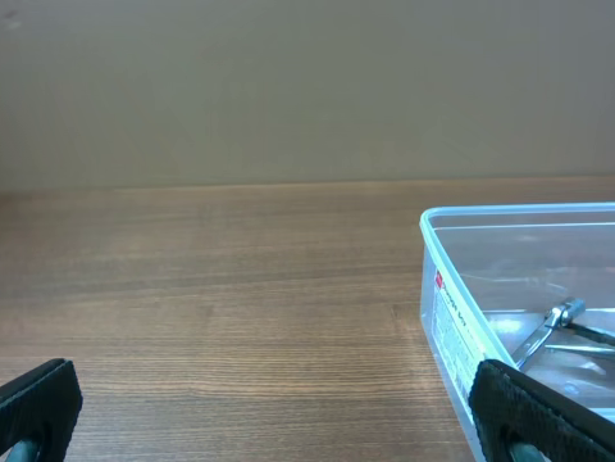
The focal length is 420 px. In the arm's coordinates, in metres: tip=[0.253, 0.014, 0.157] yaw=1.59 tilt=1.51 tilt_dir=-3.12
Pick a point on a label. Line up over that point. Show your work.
Label: pixel (459, 344)
Going straight down, the gripper lands: below the image
Offset right in the image: about 0.107 m
Offset up in the image: about 0.119 m
Image right, in the arm's axes = (cos(yaw), sin(yaw)) = (cos(1.59), sin(1.59)) = (-0.019, 1.000)
Image up, in the arm's axes = (-sin(yaw), cos(yaw)) = (-1.000, -0.019)
Move = offset right * image right + offset up * image up = 0.107 * (-0.019, 1.000) + 0.119 * (-1.000, -0.019) = (-0.121, 0.105) m
New position = tip + move = (0.253, 0.014) + (-0.121, 0.105) = (0.132, 0.119) m
Distance to move = sqrt((-0.121)^2 + 0.105^2) = 0.160 m
Lined up before the move (within 0.02 m)? 0.160 >= 0.02, so no
